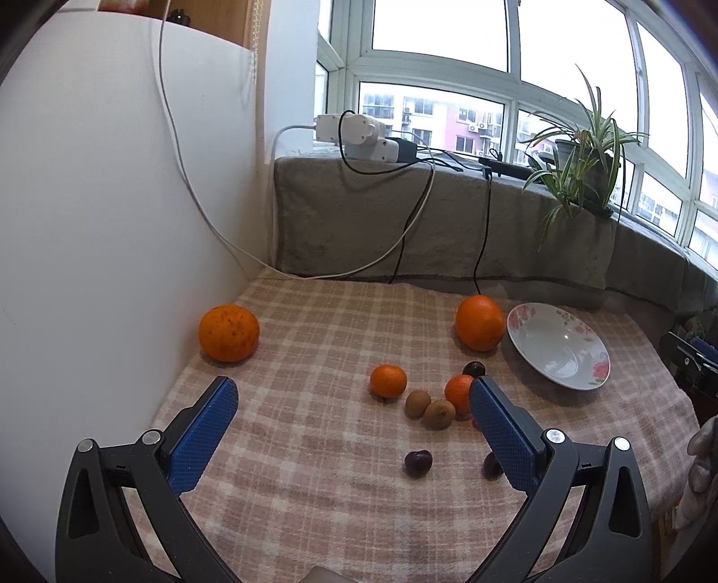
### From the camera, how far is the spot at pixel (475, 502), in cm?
17 centimetres

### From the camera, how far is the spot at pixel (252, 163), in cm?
38 centimetres

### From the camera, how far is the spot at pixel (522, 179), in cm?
44 centimetres

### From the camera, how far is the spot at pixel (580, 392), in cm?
26 centimetres

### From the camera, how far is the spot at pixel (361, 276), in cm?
48 centimetres

